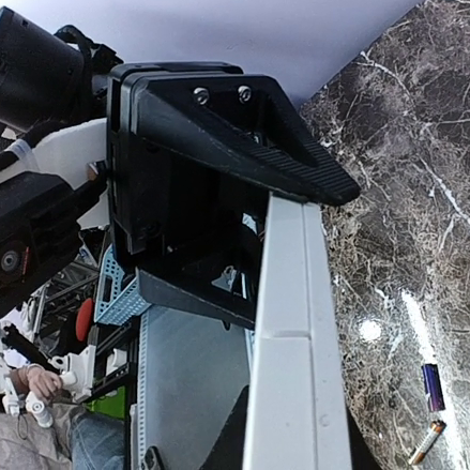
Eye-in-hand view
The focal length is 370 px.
how much further does the gripper need to advance to be level with the battery at (430, 373)
A. 13.0 centimeters
B. 54.0 centimeters
C. 26.4 centimeters
Answer:
A
teleop check: sideways distance from claw to the battery at (430, 373)?
A. 12.0 centimeters to the right
B. 12.0 centimeters to the left
Answer:
A
